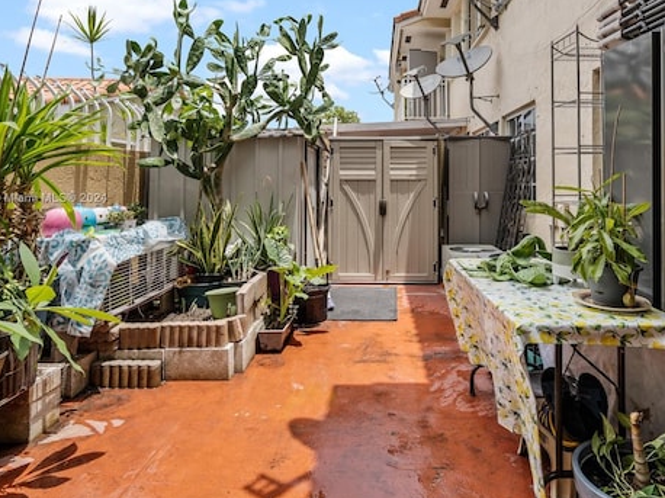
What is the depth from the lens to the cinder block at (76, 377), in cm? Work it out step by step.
Edge pixels: (83, 354), (69, 400)
Actual size parallel to the image plane ≈ 33.5 cm
Size in the image = √((83 − 69)² + (400 − 354)²) = 48 px
Focal length ≈ 450 px
Depth = focal length × actual size ÷ size in the image = 450 × 33.5 ÷ 48 = 314.1 cm
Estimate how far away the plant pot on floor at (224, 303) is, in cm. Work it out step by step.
Edge pixels: (205, 297), (236, 297)
Actual size parallel to the image plane ≈ 26.2 cm
Size in the image = 236 − 205 = 31 px
Depth = focal length × actual size ÷ size in the image = 450 × 26.2 ÷ 31 = 380.3 cm
